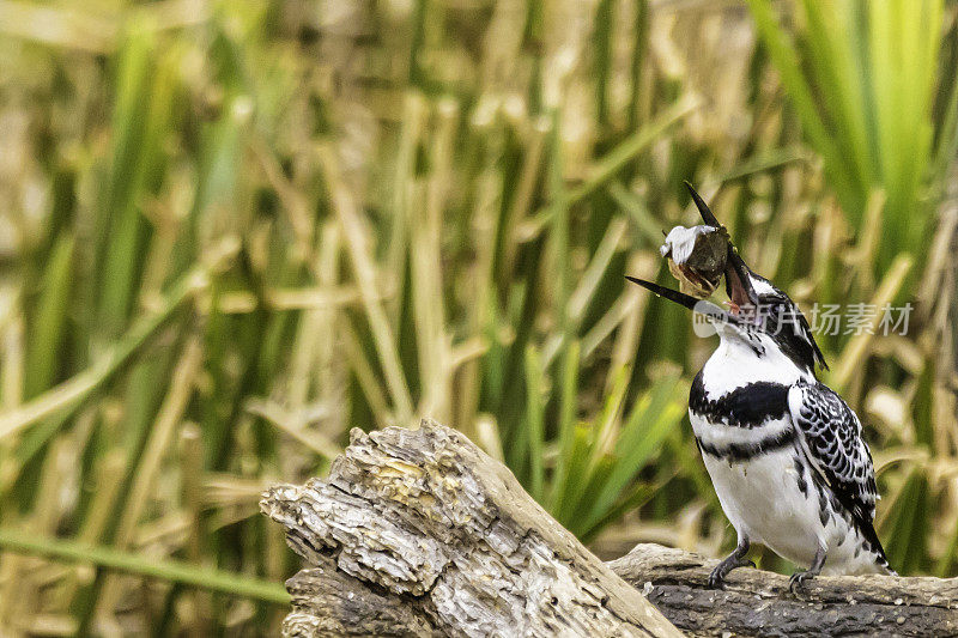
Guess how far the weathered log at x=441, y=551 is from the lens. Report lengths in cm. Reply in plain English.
The camera is separated from the weathered log at x=441, y=551 by 76.5 cm.
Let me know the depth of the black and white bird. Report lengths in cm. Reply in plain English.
The depth at the black and white bird is 80.2 cm.
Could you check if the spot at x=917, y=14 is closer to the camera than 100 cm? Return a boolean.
true
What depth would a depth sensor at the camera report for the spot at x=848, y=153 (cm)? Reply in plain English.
The distance from the camera to the spot at x=848, y=153 is 84.1 cm.
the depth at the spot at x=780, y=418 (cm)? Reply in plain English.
The spot at x=780, y=418 lies at roughly 78.4 cm from the camera.
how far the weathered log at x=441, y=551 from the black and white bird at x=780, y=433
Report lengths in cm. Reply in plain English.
In the real scene, the weathered log at x=441, y=551 and the black and white bird at x=780, y=433 are separated by 18.6 cm, point to point.
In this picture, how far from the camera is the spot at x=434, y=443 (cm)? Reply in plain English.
The spot at x=434, y=443 appears at a camera distance of 76.4 cm.
